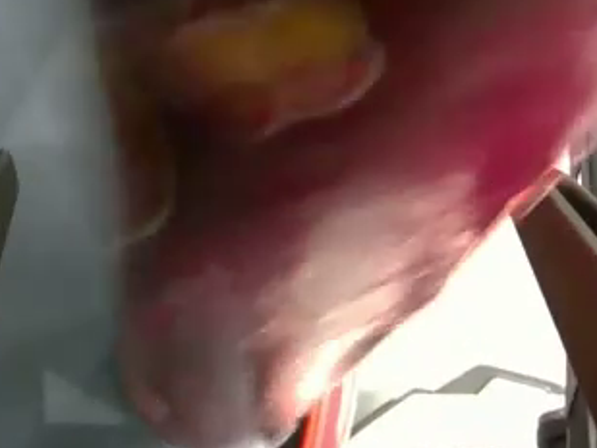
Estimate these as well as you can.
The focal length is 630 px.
farthest of the spot at x=20, y=138 and the spot at x=211, y=429	the spot at x=20, y=138
the spot at x=454, y=369 vs the spot at x=68, y=47 nearer camera	the spot at x=68, y=47
the spot at x=66, y=194 distance from lens	0.23 meters
the spot at x=37, y=252 z distance from camera	0.22 meters
depth of the spot at x=51, y=182	0.23 meters
the spot at x=37, y=252 to the spot at x=51, y=182 straight line	0.03 meters
